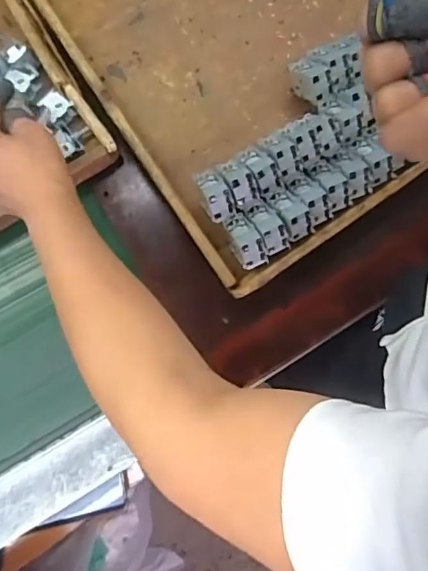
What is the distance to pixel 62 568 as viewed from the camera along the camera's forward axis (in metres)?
0.79

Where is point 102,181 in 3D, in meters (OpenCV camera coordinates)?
(-0.121, -0.116, 0.544)

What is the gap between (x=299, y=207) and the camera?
1.540 feet

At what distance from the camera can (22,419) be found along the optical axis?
0.52m

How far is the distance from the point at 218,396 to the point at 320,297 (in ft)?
0.83

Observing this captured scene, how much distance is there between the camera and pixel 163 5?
52.3 centimetres

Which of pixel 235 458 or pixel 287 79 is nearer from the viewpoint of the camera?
pixel 235 458

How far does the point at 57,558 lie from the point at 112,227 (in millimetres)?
528

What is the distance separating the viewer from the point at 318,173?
1.651 feet

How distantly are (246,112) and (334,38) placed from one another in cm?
13.1

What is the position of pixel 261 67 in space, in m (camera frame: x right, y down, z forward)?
(0.052, -0.240, 0.527)

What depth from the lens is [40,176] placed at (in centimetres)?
40.3

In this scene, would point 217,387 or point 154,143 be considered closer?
point 217,387

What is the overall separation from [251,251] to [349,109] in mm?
173

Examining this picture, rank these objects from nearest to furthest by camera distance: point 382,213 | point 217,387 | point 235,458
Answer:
point 235,458 → point 217,387 → point 382,213

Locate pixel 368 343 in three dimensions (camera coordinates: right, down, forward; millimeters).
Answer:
(151, 51, 518)

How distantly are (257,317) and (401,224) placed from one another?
0.562 feet

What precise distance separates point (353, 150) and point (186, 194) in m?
0.17

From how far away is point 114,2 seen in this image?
0.52m

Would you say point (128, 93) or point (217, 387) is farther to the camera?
point (128, 93)

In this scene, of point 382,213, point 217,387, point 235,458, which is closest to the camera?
point 235,458

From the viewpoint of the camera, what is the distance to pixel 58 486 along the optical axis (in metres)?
0.51

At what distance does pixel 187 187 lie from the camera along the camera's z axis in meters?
0.52
